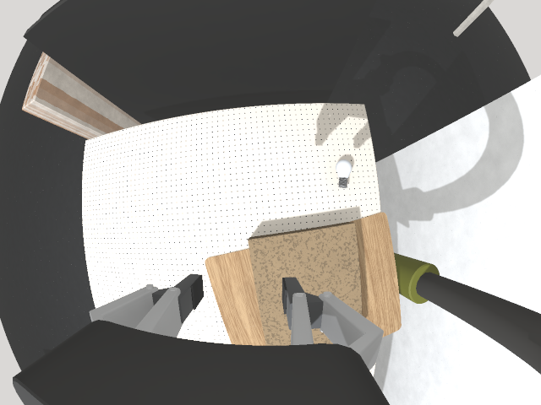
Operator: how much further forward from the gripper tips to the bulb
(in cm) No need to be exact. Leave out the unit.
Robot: 23
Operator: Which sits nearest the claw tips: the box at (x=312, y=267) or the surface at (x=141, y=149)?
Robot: box
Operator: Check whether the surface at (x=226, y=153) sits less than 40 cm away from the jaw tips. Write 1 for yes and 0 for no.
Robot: 1
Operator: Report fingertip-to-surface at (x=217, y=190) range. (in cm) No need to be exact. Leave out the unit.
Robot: 28
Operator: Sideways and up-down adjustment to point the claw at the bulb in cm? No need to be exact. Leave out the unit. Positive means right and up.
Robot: (+15, +11)
